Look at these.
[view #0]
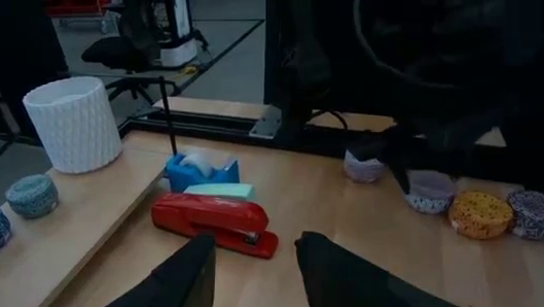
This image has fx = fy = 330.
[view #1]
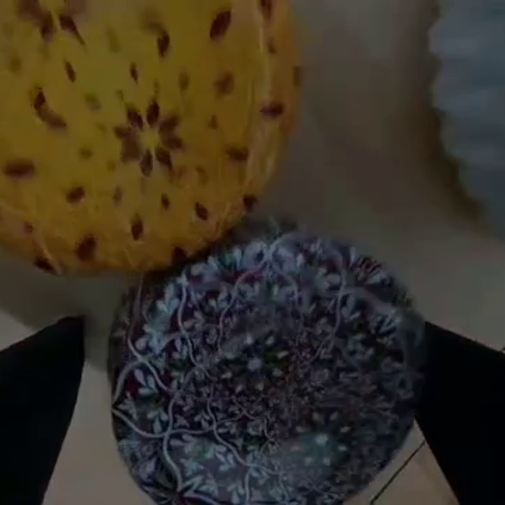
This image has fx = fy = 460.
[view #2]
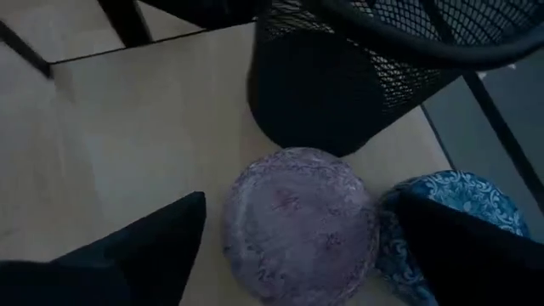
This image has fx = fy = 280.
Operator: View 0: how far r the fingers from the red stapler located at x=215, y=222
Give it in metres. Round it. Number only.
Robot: 0.32
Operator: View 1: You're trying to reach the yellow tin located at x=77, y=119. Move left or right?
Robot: left
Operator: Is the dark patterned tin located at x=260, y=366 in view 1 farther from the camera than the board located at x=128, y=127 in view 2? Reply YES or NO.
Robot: NO
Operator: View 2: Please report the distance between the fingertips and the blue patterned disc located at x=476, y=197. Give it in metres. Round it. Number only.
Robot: 0.07
